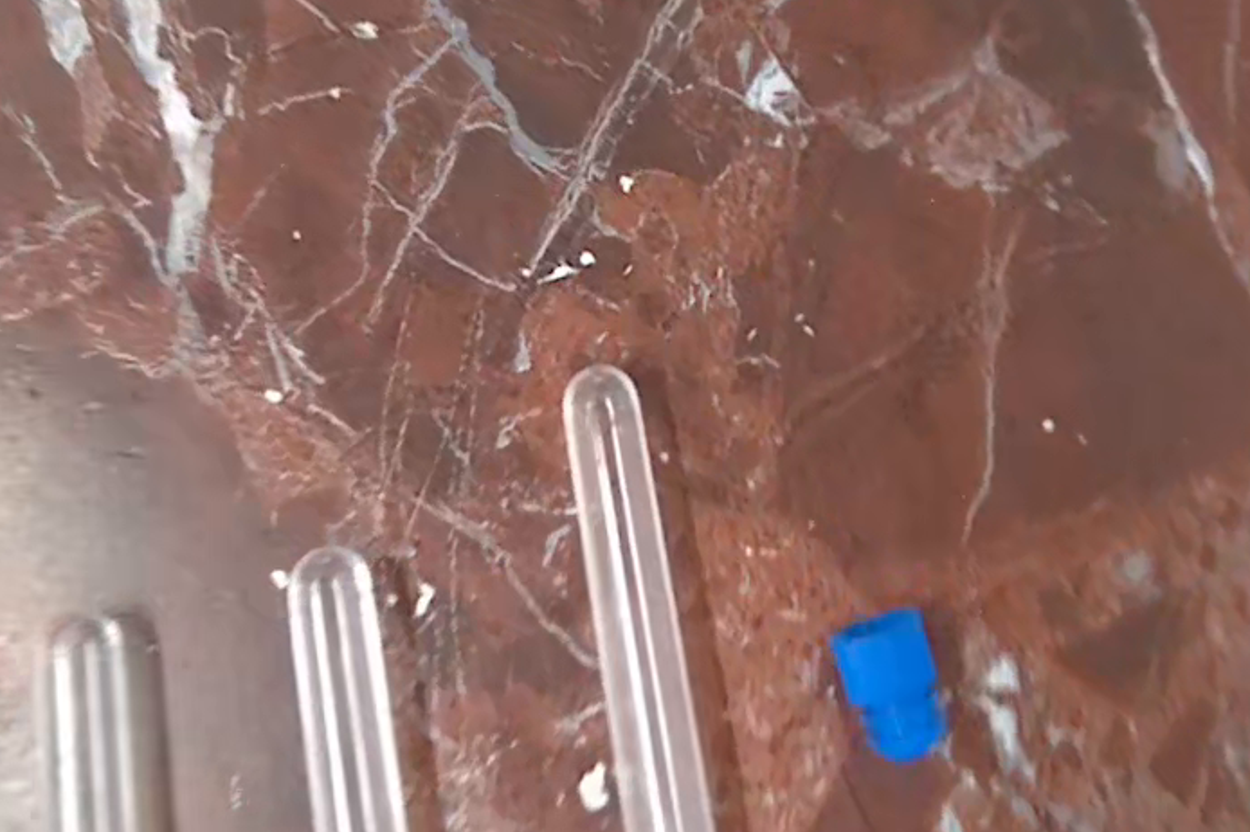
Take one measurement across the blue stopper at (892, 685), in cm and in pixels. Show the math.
Actual size ≈ 2.3 cm
Edge pixels: (871, 618), (915, 759)
Size in pixels = √((915 − 871)² + (759 − 618)²) = 148 px
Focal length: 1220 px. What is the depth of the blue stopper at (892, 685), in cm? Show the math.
Distance = focal length × actual size / size in pixels = 1220 × 2.3 / 148 = 19.0 cm
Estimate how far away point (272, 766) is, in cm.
20.9
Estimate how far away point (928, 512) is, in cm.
21.8
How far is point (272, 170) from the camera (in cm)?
23.0
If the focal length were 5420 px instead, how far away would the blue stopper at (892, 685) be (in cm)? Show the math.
Distance = focal length × actual size / size in pixels = 5420 × 2.3 / 148 = 84.2 cm
